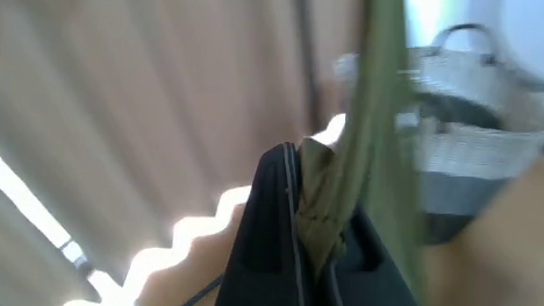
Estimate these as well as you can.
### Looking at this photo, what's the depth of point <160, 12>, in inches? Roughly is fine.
about 34 in

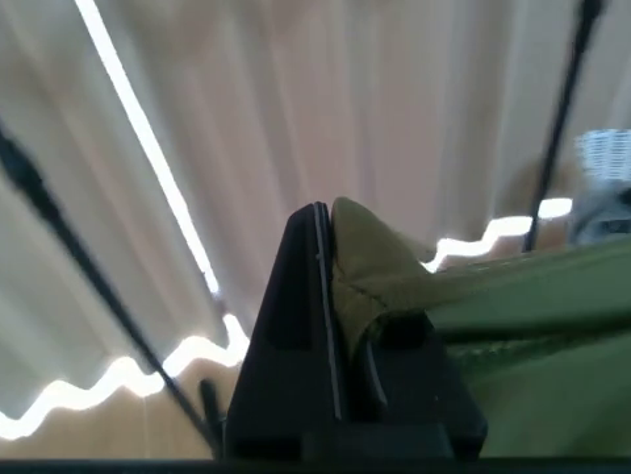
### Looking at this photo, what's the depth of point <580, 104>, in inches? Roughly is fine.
about 43 in

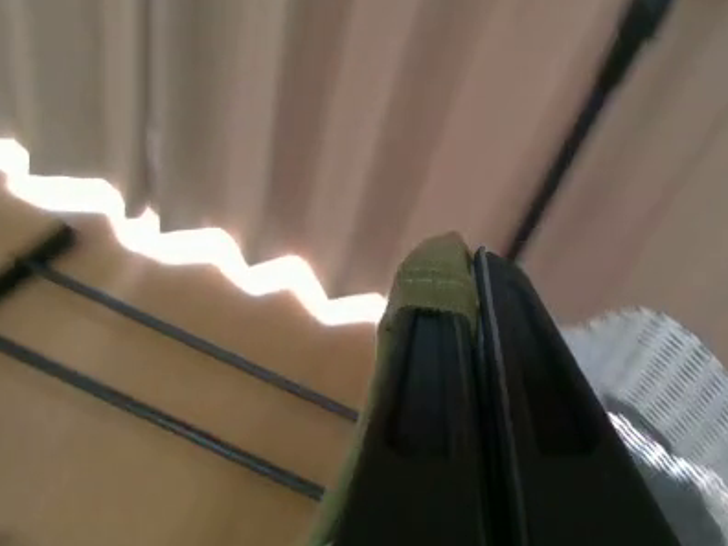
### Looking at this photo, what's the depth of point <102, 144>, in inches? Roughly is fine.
about 43 in

